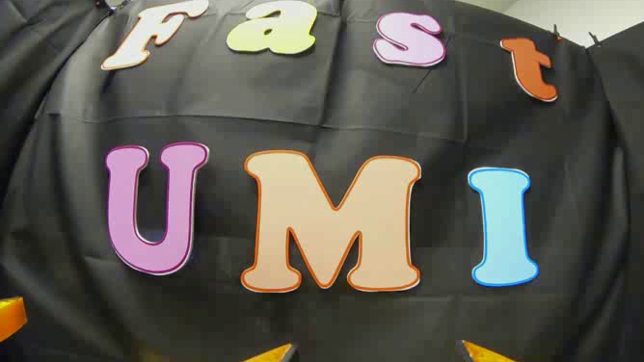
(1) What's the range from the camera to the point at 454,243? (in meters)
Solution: about 0.618 meters
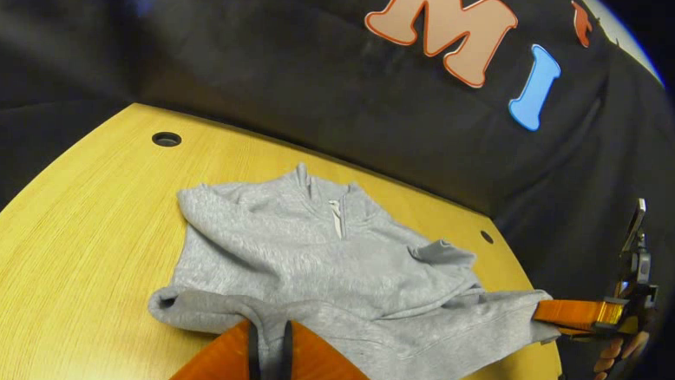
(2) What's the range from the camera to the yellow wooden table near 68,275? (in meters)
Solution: about 0.156 meters
